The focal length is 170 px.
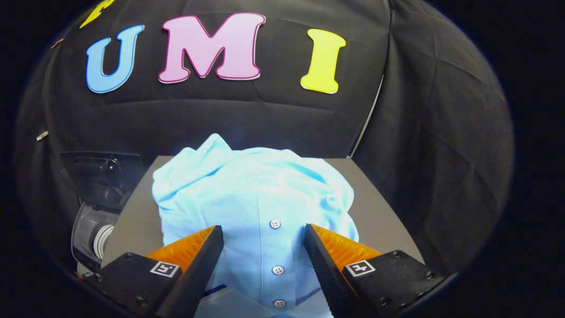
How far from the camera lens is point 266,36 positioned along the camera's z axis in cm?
42.3

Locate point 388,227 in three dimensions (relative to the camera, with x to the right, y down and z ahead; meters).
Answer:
(0.134, 0.097, 0.169)

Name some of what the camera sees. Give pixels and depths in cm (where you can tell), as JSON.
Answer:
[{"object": "washing machine", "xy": [96, 224]}, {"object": "grey worktop", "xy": [135, 224], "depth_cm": 13.0}, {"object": "light blue shirt", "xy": [255, 197]}]

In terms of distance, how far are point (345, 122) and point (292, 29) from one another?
473 mm

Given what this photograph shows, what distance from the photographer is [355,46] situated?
48.5 centimetres

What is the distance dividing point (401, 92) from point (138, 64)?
1.00 m

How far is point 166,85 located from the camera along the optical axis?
1.405 ft

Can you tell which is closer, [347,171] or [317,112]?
[347,171]

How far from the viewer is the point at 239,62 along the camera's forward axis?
458 millimetres

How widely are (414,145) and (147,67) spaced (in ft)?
3.41

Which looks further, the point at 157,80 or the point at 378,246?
the point at 157,80

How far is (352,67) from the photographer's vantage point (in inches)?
21.24

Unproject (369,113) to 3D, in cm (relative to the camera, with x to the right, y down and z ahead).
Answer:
(39.8, -23.0, 68.9)

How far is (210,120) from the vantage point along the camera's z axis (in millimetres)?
546

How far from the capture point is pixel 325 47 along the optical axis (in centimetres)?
48.0

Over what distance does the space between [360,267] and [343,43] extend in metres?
0.72

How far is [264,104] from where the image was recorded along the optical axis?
0.56 meters

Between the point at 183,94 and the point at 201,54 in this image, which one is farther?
the point at 183,94
